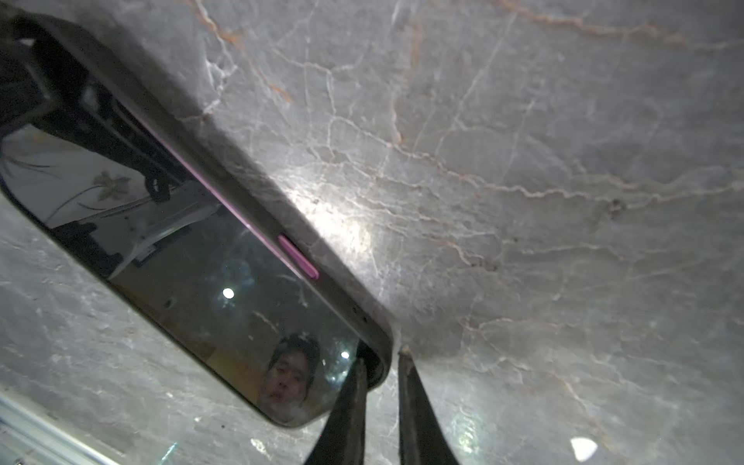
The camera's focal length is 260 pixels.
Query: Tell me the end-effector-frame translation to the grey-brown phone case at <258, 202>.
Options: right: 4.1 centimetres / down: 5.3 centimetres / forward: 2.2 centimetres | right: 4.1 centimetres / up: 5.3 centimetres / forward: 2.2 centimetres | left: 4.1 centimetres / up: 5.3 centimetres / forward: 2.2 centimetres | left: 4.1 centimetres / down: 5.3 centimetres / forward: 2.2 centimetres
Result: left: 4.1 centimetres / up: 5.3 centimetres / forward: 2.2 centimetres
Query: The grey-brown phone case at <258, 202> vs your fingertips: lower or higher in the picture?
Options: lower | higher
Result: higher
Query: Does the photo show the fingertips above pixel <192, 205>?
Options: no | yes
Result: no
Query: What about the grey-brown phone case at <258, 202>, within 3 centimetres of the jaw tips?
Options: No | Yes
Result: No
